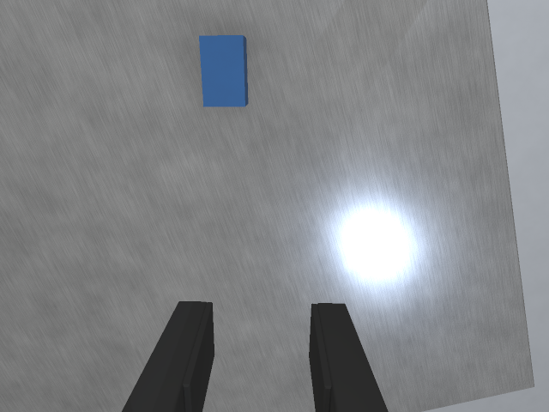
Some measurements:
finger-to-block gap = 28.3 centimeters
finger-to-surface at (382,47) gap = 33.4 centimeters
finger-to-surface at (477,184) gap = 37.4 centimeters
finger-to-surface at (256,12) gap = 32.9 centimeters
